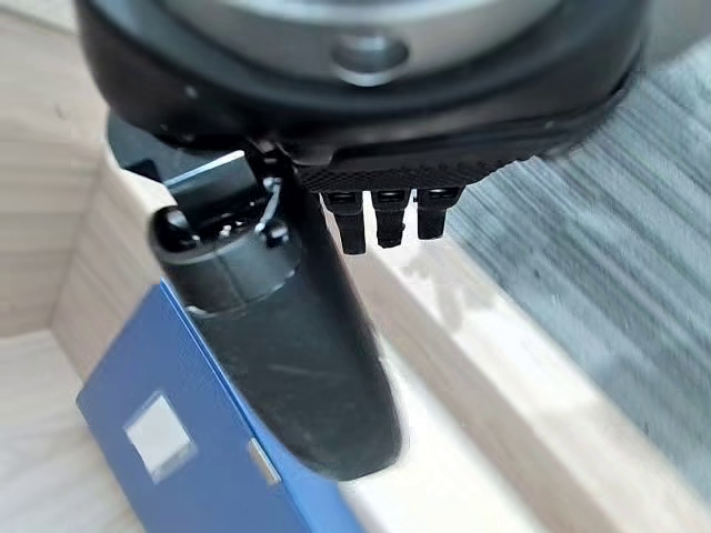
1. What's the camera-distance offset of the spot at (580, 160) beyond the spot at (418, 161)?
0.441 meters
2. depth from camera for the spot at (537, 249)
0.540 meters
3. By what amount is the spot at (142, 426) deeper than the spot at (343, 386)?
0.235 meters
4. Compute the depth of the spot at (106, 428) in camera coordinates.
0.340 meters
